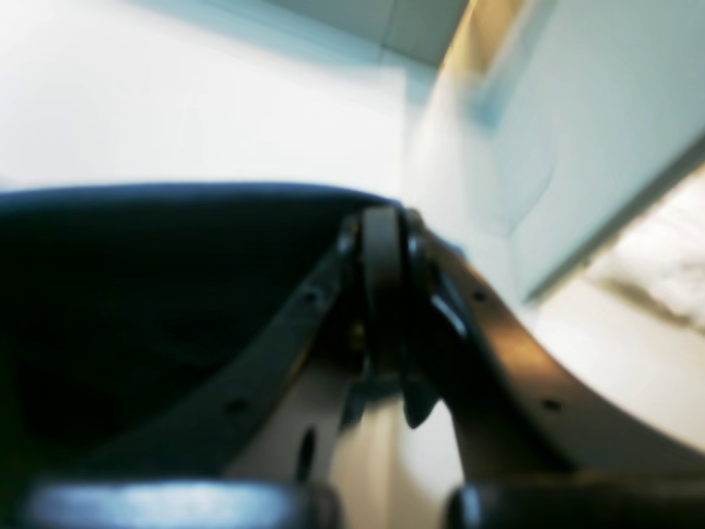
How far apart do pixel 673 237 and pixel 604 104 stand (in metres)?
0.314

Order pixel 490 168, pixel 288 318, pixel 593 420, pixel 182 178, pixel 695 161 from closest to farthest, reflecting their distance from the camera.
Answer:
pixel 593 420 < pixel 288 318 < pixel 695 161 < pixel 182 178 < pixel 490 168

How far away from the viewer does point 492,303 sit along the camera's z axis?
79mm

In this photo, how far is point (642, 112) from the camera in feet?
1.025

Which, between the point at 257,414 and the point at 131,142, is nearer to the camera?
the point at 257,414

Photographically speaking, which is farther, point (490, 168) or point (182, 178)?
point (490, 168)

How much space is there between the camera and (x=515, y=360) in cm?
6.3

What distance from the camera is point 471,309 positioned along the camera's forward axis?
7.7cm

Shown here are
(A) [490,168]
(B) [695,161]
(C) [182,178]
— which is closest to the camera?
(B) [695,161]

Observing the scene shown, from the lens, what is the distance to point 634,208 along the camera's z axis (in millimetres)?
312

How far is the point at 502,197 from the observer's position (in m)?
0.527

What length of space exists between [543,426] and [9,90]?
505 mm

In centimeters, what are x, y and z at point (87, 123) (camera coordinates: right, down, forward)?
(-24.0, -12.9, 39.6)

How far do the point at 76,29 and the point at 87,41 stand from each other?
0.021 meters

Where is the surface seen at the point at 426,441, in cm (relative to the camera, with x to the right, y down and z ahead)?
(5.9, 14.0, 31.4)

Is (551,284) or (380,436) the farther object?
(551,284)

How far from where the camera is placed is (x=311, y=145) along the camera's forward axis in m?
0.475

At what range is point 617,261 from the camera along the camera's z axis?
499 mm

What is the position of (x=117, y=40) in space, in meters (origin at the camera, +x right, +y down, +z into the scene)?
(-0.256, -0.248, 0.472)

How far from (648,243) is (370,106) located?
0.435m

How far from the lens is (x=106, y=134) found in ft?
1.295

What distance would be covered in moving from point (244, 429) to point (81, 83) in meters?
0.485

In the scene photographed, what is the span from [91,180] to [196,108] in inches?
5.49
